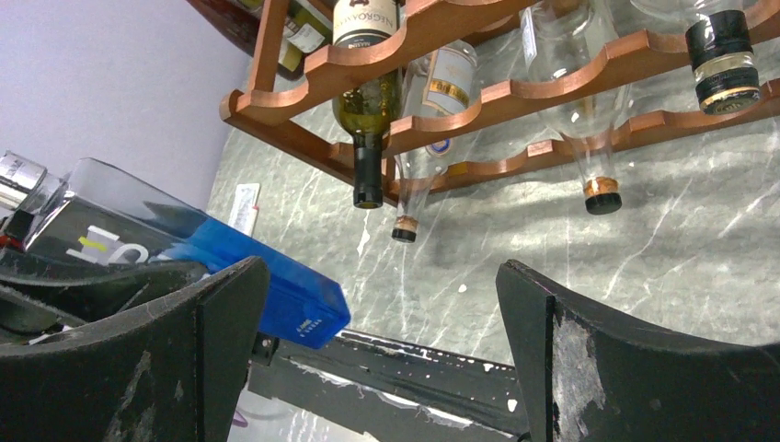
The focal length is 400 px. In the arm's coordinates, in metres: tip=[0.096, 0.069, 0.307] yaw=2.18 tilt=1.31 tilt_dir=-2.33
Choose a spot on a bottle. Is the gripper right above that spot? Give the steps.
Bottle: pixel (109, 221)
Spot straight below the gripper: (580, 333)
Gap right in the image ≈ -0.216 m
Gap up in the image ≈ 0.058 m
Image right, in the arm's axes = (cos(yaw), sin(yaw)) = (cos(2.18), sin(2.18)) = (-0.572, 0.820)
Image up, in the arm's axes = (-sin(yaw), cos(yaw)) = (-0.820, -0.572)
Move = gap right × image right + gap up × image up = -0.216 × (-0.572, 0.820) + 0.058 × (-0.820, -0.572) = (0.076, -0.210) m
Goal = tip + move = (0.096, 0.069) + (0.076, -0.210) = (0.172, -0.141) m
Distance to move = √(0.076² + (-0.210)²) = 0.223 m
Lined up (within 0.02 m)? 0.223 ≥ 0.02, so no
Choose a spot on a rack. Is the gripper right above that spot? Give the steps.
Rack: pixel (643, 54)
Spot straight below the gripper: (580, 333)
Gap right in the image ≈ 0.100 m
Gap up in the image ≈ 0.168 m
Image right, in the arm's axes = (cos(yaw), sin(yaw)) = (cos(2.18), sin(2.18)) = (-0.572, 0.820)
Image up, in the arm's axes = (-sin(yaw), cos(yaw)) = (-0.820, -0.572)
Move = gap right × image right + gap up × image up = 0.100 × (-0.572, 0.820) + 0.168 × (-0.820, -0.572) = (-0.195, -0.014) m
Goal = tip + move = (0.096, 0.069) + (-0.195, -0.014) = (-0.099, 0.055) m
Distance to move = √((-0.195)² + (-0.014)²) = 0.196 m
Lined up (within 0.02 m)? 0.196 ≥ 0.02, so no
